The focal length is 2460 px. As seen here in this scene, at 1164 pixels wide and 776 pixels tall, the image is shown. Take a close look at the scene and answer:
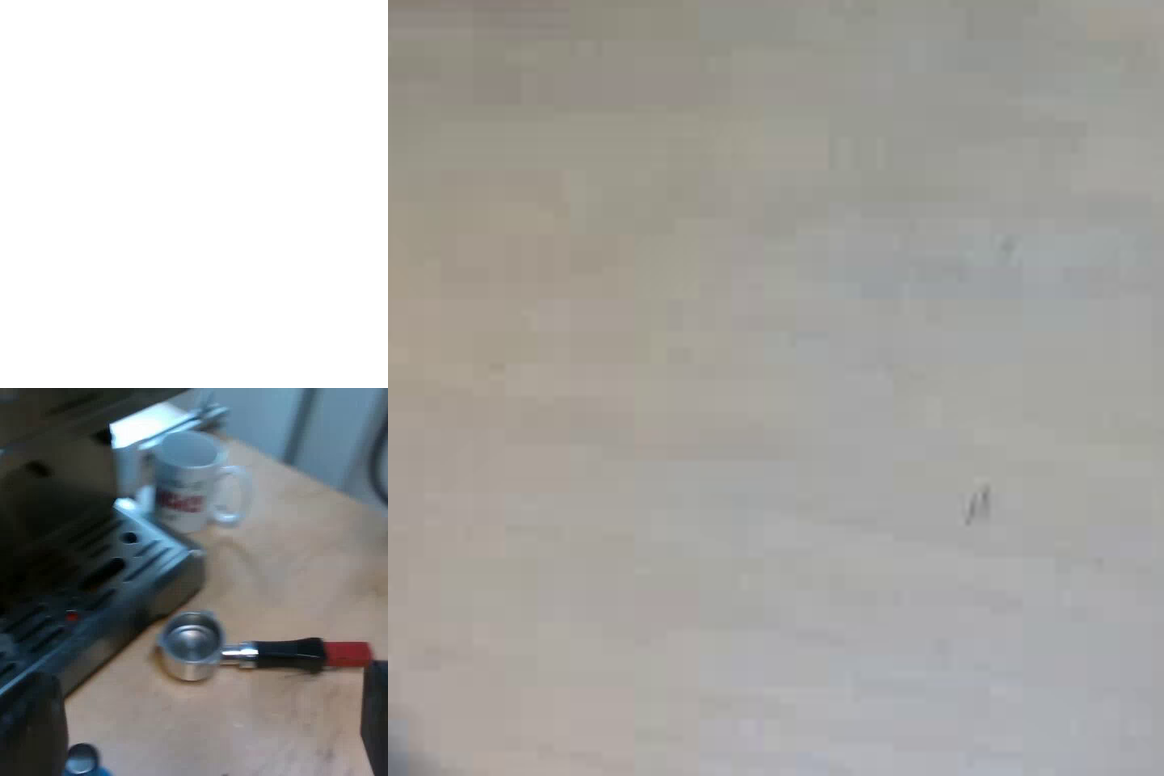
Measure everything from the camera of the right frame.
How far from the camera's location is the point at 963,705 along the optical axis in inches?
13.07

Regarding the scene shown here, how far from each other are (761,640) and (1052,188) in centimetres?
7.5

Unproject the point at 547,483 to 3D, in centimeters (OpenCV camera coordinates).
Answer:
(-3.3, 1.4, 35.5)

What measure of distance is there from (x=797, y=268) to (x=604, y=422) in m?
0.036

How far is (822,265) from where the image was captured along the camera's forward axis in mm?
354

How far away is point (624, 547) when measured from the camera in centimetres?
34.9

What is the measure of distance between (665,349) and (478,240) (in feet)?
0.116

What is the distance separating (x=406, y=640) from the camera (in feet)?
1.160

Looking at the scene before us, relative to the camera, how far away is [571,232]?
0.365m

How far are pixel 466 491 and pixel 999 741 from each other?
8.5cm

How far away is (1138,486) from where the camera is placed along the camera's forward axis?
334 millimetres

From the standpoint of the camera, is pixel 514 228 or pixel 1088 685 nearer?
pixel 1088 685

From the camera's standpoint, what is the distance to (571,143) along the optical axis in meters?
0.369

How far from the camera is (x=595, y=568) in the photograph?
0.349 meters

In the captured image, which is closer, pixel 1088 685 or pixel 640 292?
pixel 1088 685

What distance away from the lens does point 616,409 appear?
35.5 centimetres

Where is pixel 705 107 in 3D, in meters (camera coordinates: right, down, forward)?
(-0.010, -0.042, 0.365)

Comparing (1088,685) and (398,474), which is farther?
(398,474)

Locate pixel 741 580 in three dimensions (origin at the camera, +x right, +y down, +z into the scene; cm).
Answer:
(-0.5, 2.6, 34.4)

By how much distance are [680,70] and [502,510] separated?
71 millimetres

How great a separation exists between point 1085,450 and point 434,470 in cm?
9.4
